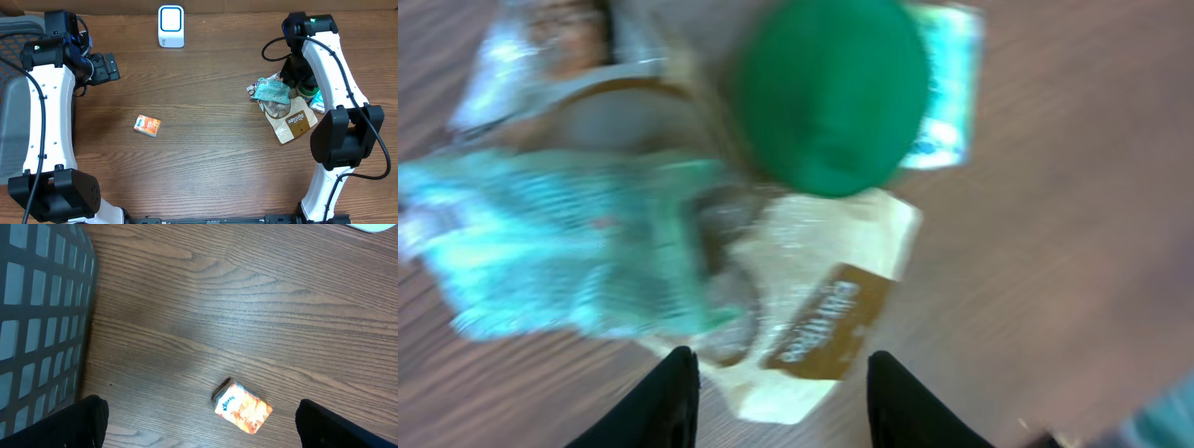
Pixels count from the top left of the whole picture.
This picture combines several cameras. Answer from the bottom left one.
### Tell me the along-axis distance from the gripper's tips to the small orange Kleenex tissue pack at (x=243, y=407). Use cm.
14.8

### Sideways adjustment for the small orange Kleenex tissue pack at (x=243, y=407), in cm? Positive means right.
+6.4

